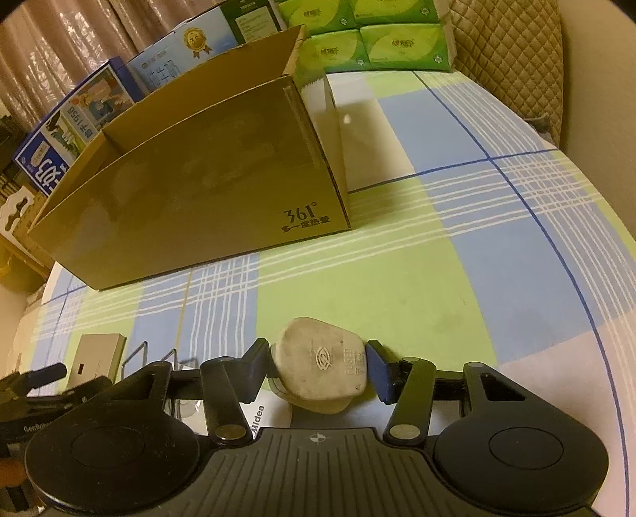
Now find how far the beige three-pin plug @ (x=318, y=365) is from the white Midea adapter @ (x=270, y=414). Report lengths in cm. Answer: 5.3 centimeters.
Please identify which of pixel (x=374, y=290) and the white Midea adapter @ (x=270, y=414) is nearest the camera. Answer: The white Midea adapter @ (x=270, y=414).
Would the beige three-pin plug @ (x=318, y=365) be more than 8 centimeters from the camera in this shot? True or false? Answer: True.
What is the distance between the camera and pixel (x=142, y=296) (cm)? Answer: 27.1 centimeters.
What depth does the camera see pixel (x=97, y=112) at (cm)? Answer: 35.5 centimeters.
From the camera's point of view, is pixel (x=250, y=341) or pixel (x=290, y=66) farther away? Answer: Pixel (x=250, y=341).
Could you estimate how far pixel (x=378, y=271) is from the camera (cm)? Answer: 19.9 centimeters.
